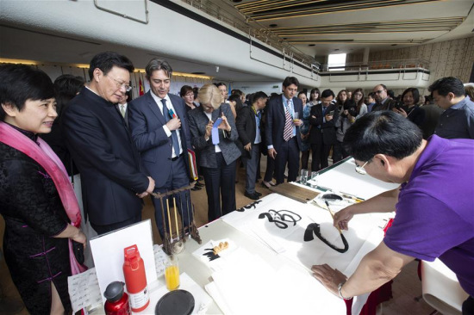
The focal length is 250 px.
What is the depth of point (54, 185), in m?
1.32
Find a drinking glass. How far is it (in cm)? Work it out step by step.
Position in the image: (171, 273)
Endpoints: (171, 256), (172, 290)
Apparent span = √((172 − 171)² + (290 − 256)²) = 34 px
Actual span ≈ 14.6 cm
Depth = focal length × actual span ÷ apparent span = 250 × 14.6 ÷ 34 = 107.4 cm
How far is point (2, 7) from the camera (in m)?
1.81
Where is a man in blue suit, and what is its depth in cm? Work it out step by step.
Position in the image: (106, 146)
Endpoints: (97, 55), (115, 229)
Apparent span = √((115 − 97)² + (229 − 55)²) = 175 px
Actual span ≈ 102.5 cm
Depth = focal length × actual span ÷ apparent span = 250 × 102.5 ÷ 175 = 146.4 cm
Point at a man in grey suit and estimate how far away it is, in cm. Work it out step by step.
Position in the image: (163, 136)
Endpoints: (152, 60), (168, 229)
Apparent span = √((168 − 152)² + (229 − 60)²) = 170 px
Actual span ≈ 129.8 cm
Depth = focal length × actual span ÷ apparent span = 250 × 129.8 ÷ 170 = 190.9 cm
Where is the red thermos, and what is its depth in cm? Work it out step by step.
Position in the image: (135, 279)
Endpoints: (130, 246), (140, 311)
Apparent span = √((140 − 130)² + (311 − 246)²) = 66 px
Actual span ≈ 24.7 cm
Depth = focal length × actual span ÷ apparent span = 250 × 24.7 ÷ 66 = 93.6 cm
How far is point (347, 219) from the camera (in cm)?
142.6
